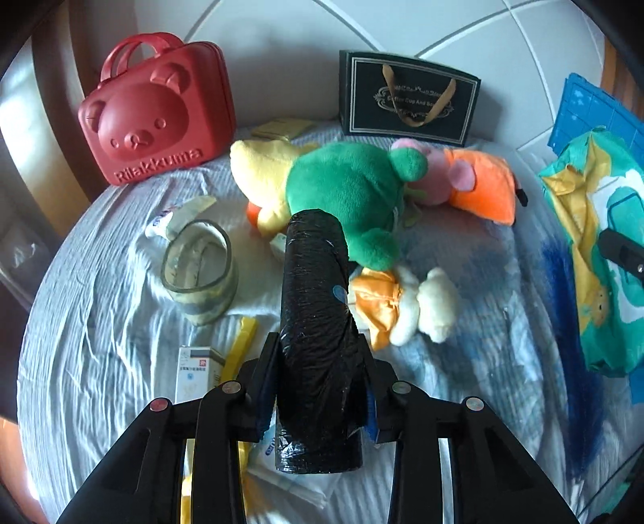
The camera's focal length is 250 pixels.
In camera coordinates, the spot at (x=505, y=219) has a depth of 252 millimeters.
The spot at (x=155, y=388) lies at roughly 178 millimeters from the camera.
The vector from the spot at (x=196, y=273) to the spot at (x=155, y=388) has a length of 132 millimeters.
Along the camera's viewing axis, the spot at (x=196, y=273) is 252 millimeters out.
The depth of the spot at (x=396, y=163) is 205 millimeters.
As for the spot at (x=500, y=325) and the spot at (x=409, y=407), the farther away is the spot at (x=500, y=325).
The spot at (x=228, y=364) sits 189 millimeters from the camera.
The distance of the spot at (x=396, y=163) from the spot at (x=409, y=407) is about 204 millimeters.
